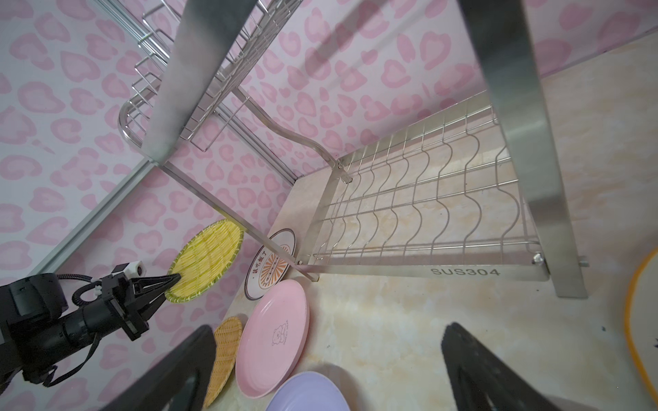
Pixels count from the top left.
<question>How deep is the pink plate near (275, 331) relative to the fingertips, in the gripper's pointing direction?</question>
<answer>258 millimeters in the pointing direction.</answer>
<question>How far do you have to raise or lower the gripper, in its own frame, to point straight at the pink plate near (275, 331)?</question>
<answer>Move the gripper 346 millimeters down.</answer>
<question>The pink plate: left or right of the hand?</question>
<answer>Looks like left.</answer>
